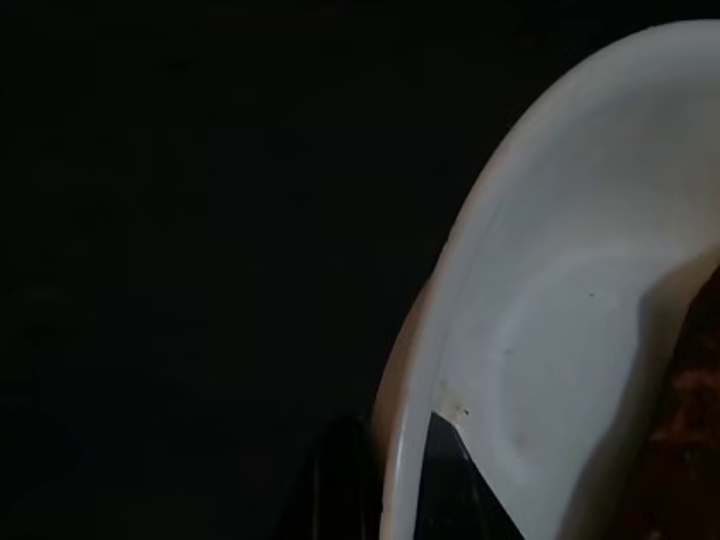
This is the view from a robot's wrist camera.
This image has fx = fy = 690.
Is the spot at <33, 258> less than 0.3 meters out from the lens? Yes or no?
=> no
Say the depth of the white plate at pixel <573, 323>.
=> 0.131 meters
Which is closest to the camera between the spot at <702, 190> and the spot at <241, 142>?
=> the spot at <702, 190>
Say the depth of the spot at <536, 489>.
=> 0.126 meters
